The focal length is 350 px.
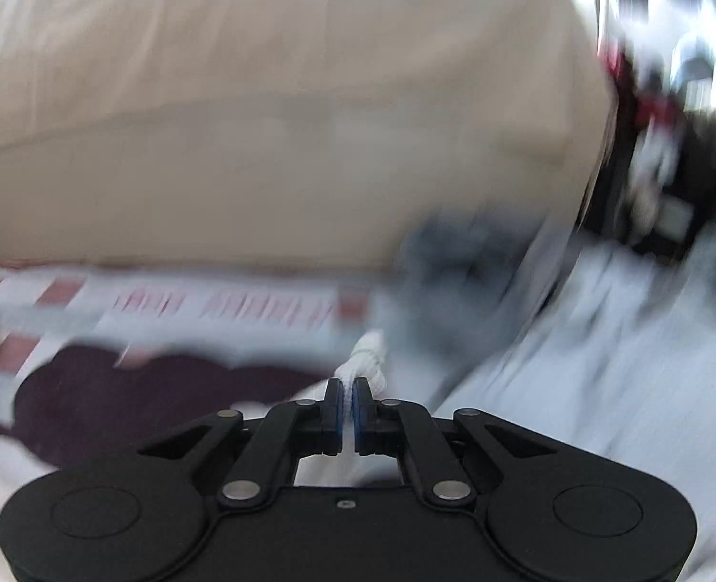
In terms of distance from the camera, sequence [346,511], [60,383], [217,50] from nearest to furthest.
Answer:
[346,511] → [60,383] → [217,50]

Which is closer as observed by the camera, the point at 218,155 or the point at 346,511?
the point at 346,511

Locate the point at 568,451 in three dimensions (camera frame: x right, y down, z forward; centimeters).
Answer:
(4.7, 3.4, 6.3)

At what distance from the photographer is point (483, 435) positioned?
76mm

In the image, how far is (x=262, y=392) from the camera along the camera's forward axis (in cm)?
30.1

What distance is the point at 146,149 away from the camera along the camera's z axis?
1.272ft

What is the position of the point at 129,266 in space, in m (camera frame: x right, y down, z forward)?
(-0.335, -0.040, 0.451)

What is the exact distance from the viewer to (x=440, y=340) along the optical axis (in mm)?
357

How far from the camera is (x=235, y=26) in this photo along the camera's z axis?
334mm

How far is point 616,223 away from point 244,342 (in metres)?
0.625

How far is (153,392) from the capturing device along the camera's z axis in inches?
10.91

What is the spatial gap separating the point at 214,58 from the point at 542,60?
1.476 feet

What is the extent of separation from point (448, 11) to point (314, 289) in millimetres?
422

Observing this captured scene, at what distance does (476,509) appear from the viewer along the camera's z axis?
5.3cm

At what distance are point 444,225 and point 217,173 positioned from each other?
30.1cm

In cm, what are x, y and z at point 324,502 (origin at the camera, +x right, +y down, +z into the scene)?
(-0.5, 3.7, 5.4)

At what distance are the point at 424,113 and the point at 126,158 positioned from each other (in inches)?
15.86

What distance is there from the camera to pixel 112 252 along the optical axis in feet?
1.465

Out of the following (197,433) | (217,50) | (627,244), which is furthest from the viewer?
(627,244)

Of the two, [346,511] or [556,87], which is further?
[556,87]

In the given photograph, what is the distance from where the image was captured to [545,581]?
3.3 centimetres

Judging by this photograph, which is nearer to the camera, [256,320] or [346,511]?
[346,511]

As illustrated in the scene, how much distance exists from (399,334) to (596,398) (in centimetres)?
23.4
